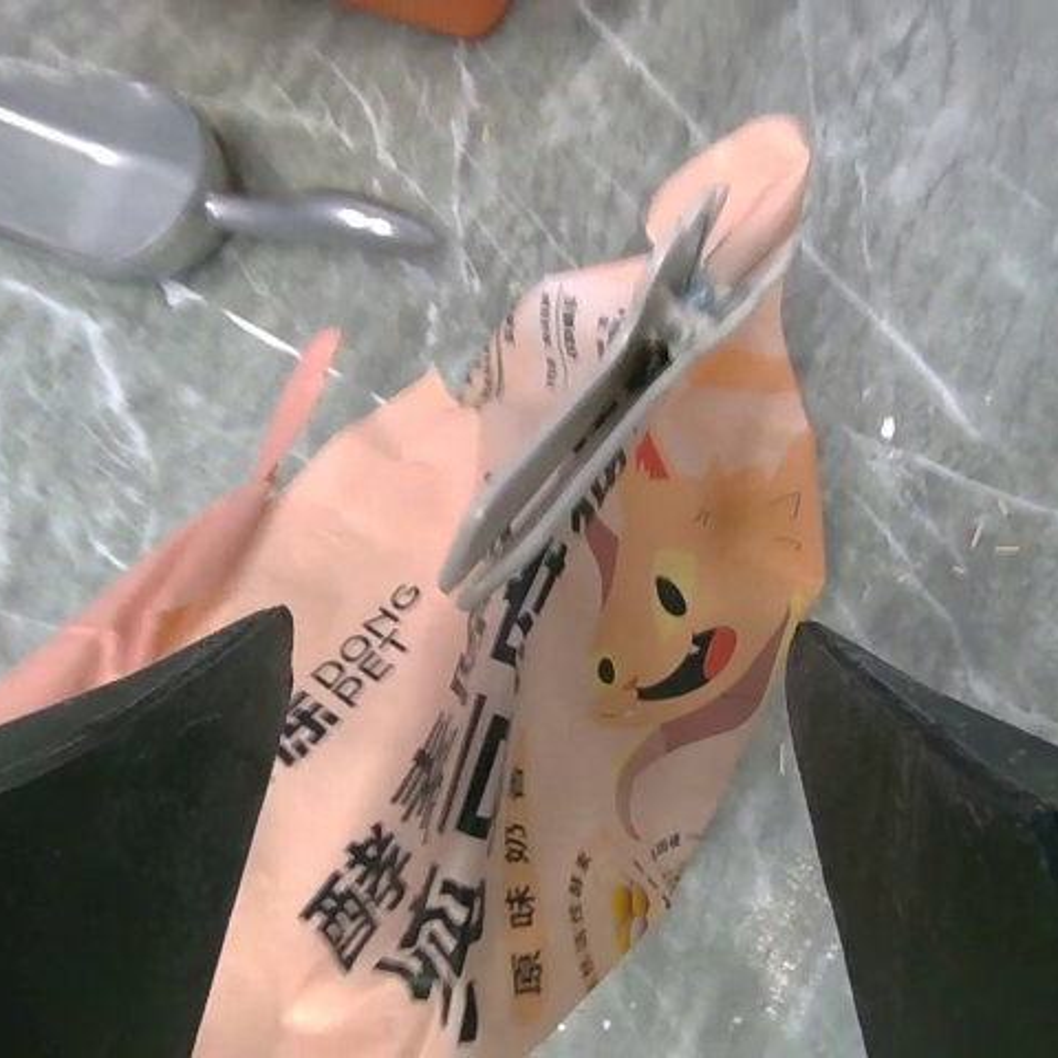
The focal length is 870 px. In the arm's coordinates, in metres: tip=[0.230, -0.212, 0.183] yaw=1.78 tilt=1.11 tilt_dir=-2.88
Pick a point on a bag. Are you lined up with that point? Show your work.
Bag: pixel (503, 772)
Where the gripper would land if lowered vertically: (566, 657)
Offset right in the image ≈ -0.008 m
Offset up in the image ≈ -0.023 m
Image right, in the arm's axes = (cos(yaw), sin(yaw)) = (cos(1.78), sin(1.78)) = (-0.208, 0.978)
Image up, in the arm's axes = (-sin(yaw), cos(yaw)) = (-0.978, -0.208)
Move = offset right × image right + offset up × image up = -0.008 × (-0.208, 0.978) + (-0.023) × (-0.978, -0.208) = (0.024, -0.003) m
Goal = tip + move = (0.230, -0.212) + (0.024, -0.003) = (0.254, -0.215) m
Distance to move = √(0.024² + (-0.003)²) = 0.024 m
Lined up (within 0.02 m)? 0.024 ≥ 0.02, so no
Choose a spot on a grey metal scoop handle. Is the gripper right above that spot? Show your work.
Grey metal scoop handle: pixel (322, 219)
Where the gripper would land if lowered vertically: (566, 657)
Offset right in the image ≈ -0.101 m
Offset up in the image ≈ 0.165 m
Image right, in the arm's axes = (cos(yaw), sin(yaw)) = (cos(1.78), sin(1.78)) = (-0.208, 0.978)
Image up, in the arm's axes = (-sin(yaw), cos(yaw)) = (-0.978, -0.208)
Move = offset right × image right + offset up × image up = -0.101 × (-0.208, 0.978) + 0.165 × (-0.978, -0.208) = (-0.140, -0.133) m
Goal = tip + move = (0.230, -0.212) + (-0.140, -0.133) = (0.090, -0.345) m
Distance to move = √((-0.140)² + (-0.133)²) = 0.193 m
Lined up (within 0.02 m)? 0.193 ≥ 0.02, so no
